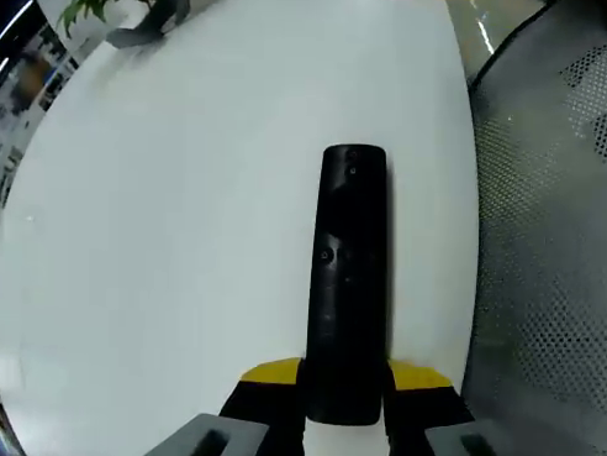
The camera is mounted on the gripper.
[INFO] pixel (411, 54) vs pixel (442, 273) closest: Pixel (442, 273)
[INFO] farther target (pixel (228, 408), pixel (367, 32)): Pixel (367, 32)
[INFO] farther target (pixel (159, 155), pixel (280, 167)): Pixel (159, 155)
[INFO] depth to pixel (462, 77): 16.4 cm
